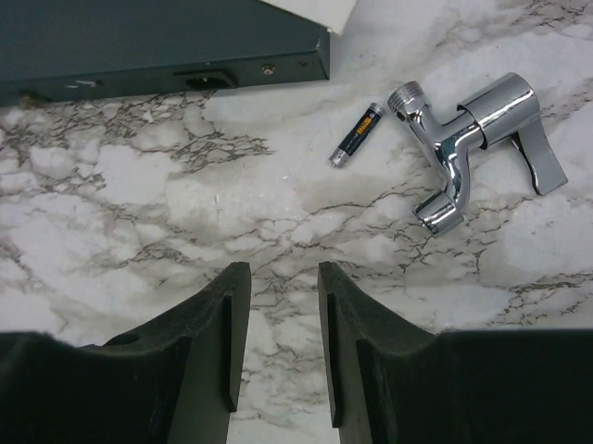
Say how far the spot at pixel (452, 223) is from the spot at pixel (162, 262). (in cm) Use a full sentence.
The distance of the spot at pixel (452, 223) from the spot at pixel (162, 262) is about 18.2 centimeters.
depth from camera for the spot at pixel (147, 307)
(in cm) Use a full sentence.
The camera is separated from the spot at pixel (147, 307) by 24.7 centimeters.
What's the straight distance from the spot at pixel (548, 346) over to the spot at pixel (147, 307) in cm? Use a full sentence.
The estimated distance from the spot at pixel (147, 307) to the spot at pixel (548, 346) is 25.2 centimeters.
